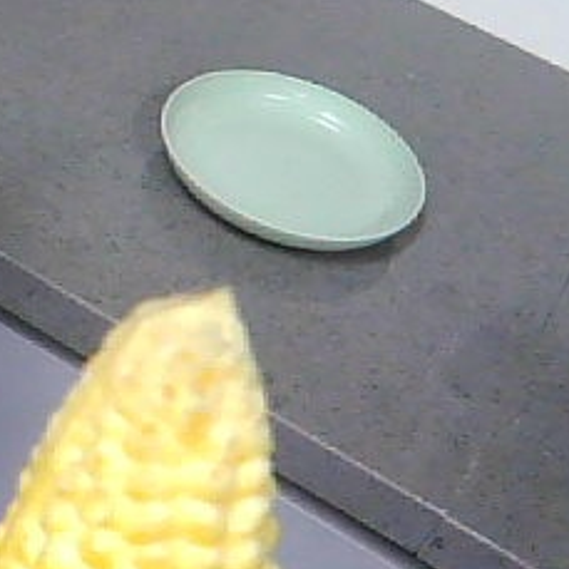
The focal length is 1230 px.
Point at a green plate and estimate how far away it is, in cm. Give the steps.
Location: (291, 162)
Endpoints: (162, 118), (421, 205)
Apparent size = √((421 - 162)² + (205 - 118)²) = 273 px
Physical size ≈ 19.5 cm
Depth = focal length × physical size / apparent size = 1230 × 19.5 / 273 = 87.9 cm
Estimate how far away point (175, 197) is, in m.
0.851
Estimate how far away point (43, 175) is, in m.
0.835
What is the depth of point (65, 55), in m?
0.946
